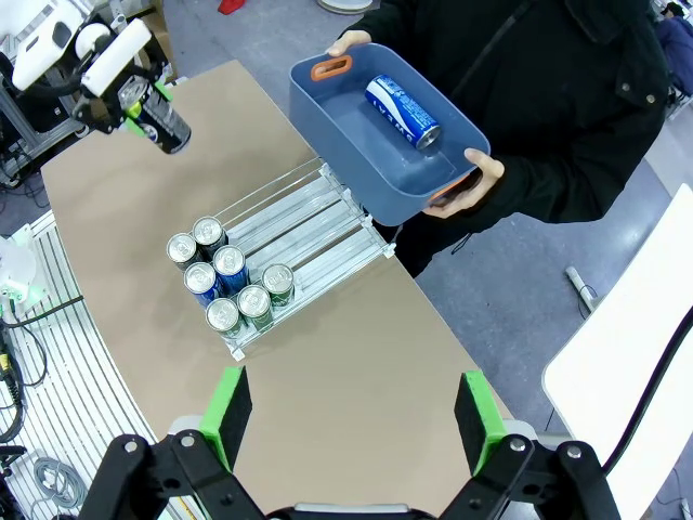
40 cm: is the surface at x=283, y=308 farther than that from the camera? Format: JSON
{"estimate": true}
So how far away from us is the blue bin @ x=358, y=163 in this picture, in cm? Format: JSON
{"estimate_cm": 51.8}
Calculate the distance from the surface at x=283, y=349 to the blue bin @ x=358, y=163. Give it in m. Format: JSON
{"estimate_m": 0.378}
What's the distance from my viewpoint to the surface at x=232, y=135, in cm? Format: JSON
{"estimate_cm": 84.2}
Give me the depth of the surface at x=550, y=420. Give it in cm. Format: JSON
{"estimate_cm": 166.1}
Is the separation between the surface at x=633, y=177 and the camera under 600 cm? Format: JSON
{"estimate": true}
